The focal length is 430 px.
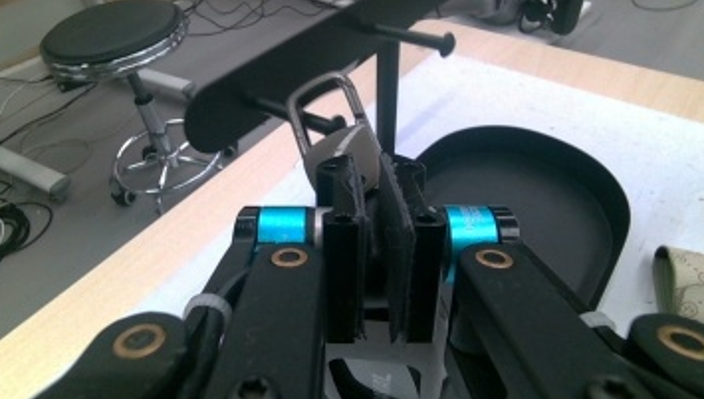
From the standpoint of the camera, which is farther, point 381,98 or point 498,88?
point 498,88

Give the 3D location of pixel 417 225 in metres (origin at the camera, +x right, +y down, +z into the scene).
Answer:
(0.012, 0.005, 0.083)

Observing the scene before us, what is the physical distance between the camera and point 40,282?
1.082 metres

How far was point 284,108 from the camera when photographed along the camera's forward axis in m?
0.141

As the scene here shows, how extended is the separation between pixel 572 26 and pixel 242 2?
1.621 m

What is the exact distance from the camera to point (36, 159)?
143.4 cm

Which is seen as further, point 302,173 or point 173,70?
point 173,70

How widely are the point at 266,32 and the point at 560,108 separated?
5.985ft

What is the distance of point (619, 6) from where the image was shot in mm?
1915

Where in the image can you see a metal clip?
(332, 114)

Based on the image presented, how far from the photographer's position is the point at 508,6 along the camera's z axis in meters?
1.830

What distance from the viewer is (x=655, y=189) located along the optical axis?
14.57 inches

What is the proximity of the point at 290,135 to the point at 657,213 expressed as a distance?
0.335 m

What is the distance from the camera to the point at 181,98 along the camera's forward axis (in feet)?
5.218

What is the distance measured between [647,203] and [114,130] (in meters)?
1.647

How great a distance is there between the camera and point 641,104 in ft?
1.500

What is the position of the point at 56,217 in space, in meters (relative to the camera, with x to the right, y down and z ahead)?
(-0.889, 0.054, 1.242)

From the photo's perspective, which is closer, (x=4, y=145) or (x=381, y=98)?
(x=381, y=98)

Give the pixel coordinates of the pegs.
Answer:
(415, 40)
